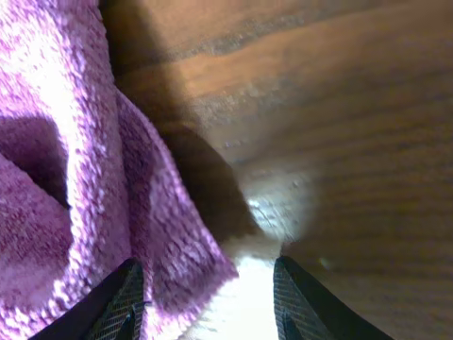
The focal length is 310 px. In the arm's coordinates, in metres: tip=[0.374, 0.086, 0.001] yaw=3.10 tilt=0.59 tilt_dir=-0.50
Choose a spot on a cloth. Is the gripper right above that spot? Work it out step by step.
Cloth: at (21, 189)
Where the gripper would land: (209, 277)
Error right in the image ≈ -0.068 m
Error up in the image ≈ 0.023 m
Image right, in the arm's axes = (cos(yaw), sin(yaw)) = (cos(3.10), sin(3.10)) = (-0.999, 0.042)
Image up, in the arm's axes = (-sin(yaw), cos(yaw)) = (-0.042, -0.999)
Move = error right × image right + error up × image up = -0.068 × (-0.999, 0.042) + 0.023 × (-0.042, -0.999) = (0.067, -0.026) m
New position = tip + move = (0.374, 0.086) + (0.067, -0.026) = (0.441, 0.060) m
Length of the move = √(0.067² + (-0.026)²) = 0.072 m
Lined up (within 0.02 m)? 0.072 ≥ 0.02, so no
